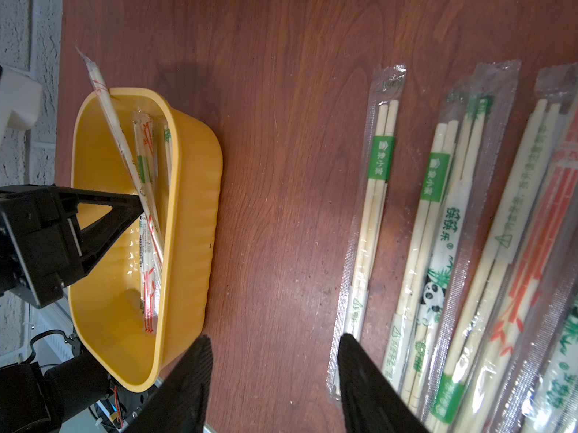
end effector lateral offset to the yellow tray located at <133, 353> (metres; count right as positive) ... -0.153
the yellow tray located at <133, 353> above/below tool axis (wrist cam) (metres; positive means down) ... +0.150
